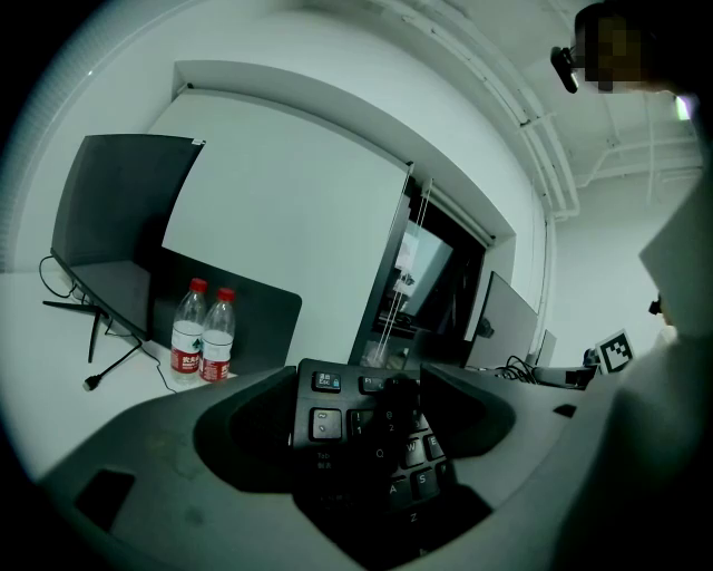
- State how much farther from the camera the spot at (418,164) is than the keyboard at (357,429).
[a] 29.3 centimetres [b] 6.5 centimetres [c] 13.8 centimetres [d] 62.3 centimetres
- d
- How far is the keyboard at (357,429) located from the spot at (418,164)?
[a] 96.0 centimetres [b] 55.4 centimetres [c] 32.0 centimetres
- a
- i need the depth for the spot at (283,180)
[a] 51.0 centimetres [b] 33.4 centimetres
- a
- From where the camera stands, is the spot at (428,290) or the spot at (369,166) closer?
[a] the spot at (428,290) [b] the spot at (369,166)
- b
